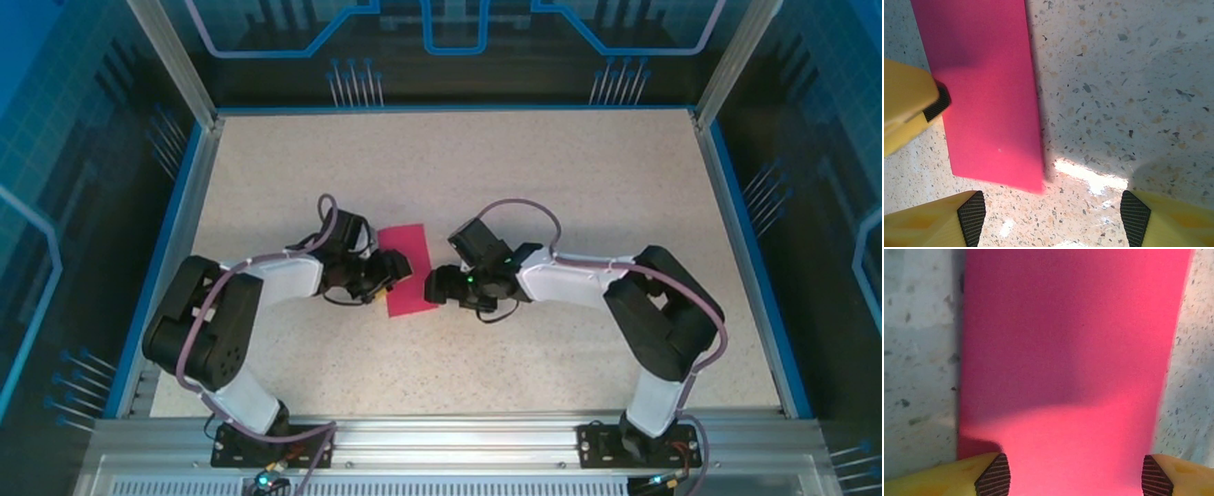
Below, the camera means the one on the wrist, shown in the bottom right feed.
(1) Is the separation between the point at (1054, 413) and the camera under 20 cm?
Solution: Yes.
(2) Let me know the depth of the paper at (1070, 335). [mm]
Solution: Roughly 90 mm.
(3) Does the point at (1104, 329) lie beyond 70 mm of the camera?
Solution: Yes.
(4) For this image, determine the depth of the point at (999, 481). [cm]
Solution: Roughly 8.8 cm.
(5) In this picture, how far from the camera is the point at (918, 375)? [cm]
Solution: Roughly 7.1 cm.
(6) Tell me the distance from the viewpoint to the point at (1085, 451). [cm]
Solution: Roughly 11.5 cm.
